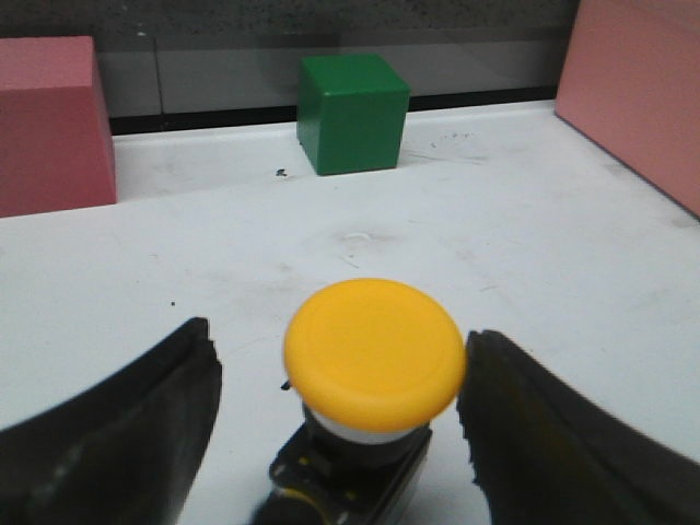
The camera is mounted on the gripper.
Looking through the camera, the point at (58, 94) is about 22.1 cm away.
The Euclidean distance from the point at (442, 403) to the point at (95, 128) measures 20.0 cm.
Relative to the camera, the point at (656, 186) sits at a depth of 31.5 cm.
